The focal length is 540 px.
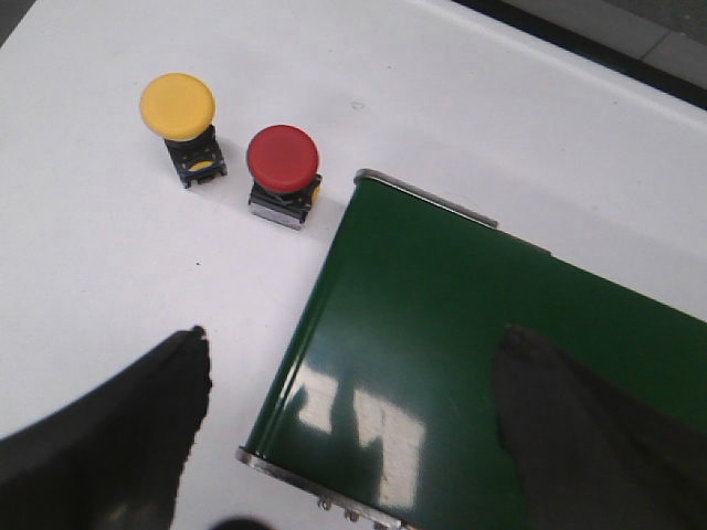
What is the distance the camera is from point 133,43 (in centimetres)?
37.7

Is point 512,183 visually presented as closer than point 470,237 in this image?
No

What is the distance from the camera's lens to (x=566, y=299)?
0.29 m

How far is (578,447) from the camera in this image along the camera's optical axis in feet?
0.27

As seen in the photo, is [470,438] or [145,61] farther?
[145,61]

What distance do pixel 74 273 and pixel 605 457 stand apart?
1.063 feet

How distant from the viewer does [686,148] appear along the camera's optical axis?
405 millimetres

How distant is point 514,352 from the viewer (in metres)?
0.11

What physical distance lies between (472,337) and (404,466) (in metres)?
0.07

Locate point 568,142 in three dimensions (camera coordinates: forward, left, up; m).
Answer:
(0.394, -0.155, 0.071)

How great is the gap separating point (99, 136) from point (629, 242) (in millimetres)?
362

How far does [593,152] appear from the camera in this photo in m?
0.39

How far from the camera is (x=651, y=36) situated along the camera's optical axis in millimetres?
385

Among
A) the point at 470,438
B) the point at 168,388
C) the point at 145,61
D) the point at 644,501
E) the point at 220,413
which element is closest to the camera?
the point at 644,501

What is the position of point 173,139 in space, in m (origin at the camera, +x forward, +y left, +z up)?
(0.287, 0.095, 0.053)

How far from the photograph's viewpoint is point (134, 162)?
35.3 cm

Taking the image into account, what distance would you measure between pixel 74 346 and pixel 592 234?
1.109ft

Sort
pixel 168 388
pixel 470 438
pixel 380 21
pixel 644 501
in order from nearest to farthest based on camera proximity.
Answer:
pixel 644 501 < pixel 168 388 < pixel 470 438 < pixel 380 21

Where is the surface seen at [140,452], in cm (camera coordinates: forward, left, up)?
(8.8, 3.4, -3.4)

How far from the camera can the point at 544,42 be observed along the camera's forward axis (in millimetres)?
417

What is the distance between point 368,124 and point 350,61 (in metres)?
0.05

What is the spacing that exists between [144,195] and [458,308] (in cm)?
21.0

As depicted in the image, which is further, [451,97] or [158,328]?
[451,97]
